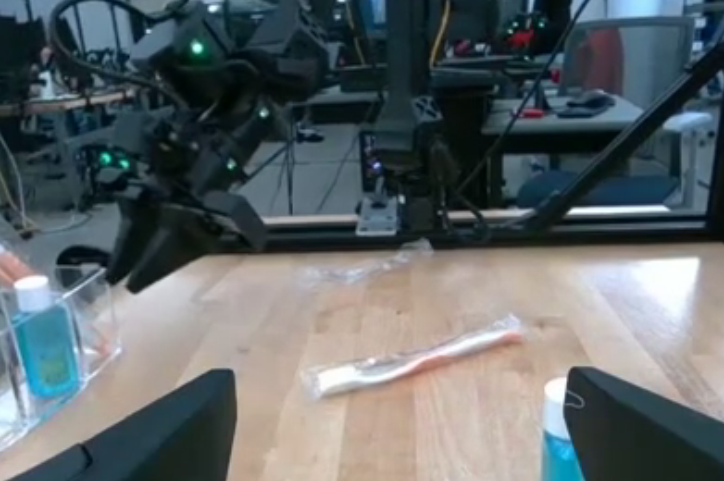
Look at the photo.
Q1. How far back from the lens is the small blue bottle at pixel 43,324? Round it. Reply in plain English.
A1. Close to 43 cm.

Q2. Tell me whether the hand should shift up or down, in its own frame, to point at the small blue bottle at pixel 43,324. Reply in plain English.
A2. The gripper should go down.

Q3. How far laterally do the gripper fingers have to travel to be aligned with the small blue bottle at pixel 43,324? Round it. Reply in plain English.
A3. It comes to 23 cm left.

